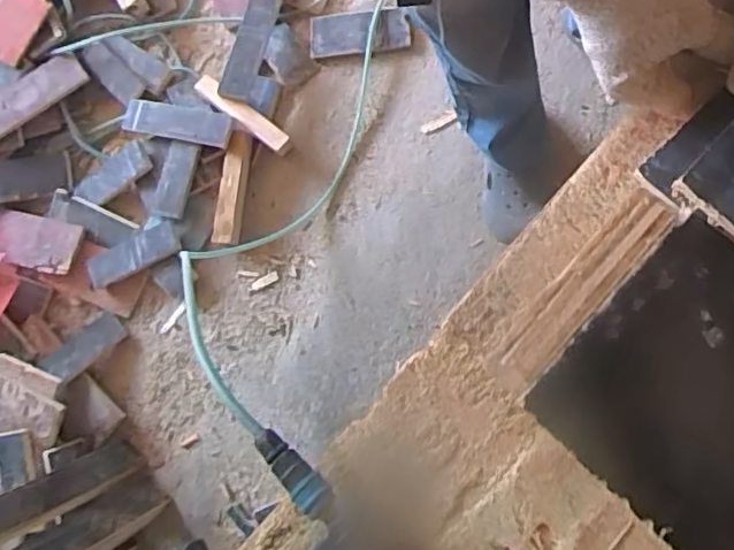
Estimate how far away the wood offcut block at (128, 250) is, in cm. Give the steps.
Edge pixels: (88, 276), (179, 231)
Actual span ~ 18.7 cm
Span in the image = sqrt((179 - 88)**2 + (276 - 231)**2) = 102 px
Focal length ~ 680 px
Depth = focal length * actual span / span in the image = 680 * 18.7 / 102 = 124.7 cm
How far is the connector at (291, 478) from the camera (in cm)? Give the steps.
Edge pixels: (263, 431), (326, 518)
Actual span ~ 8.2 cm
Span in the image = sqrt((326 - 263)**2 + (518 - 431)**2) = 107 px
Depth = focal length * actual span / span in the image = 680 * 8.2 / 107 = 52.1 cm
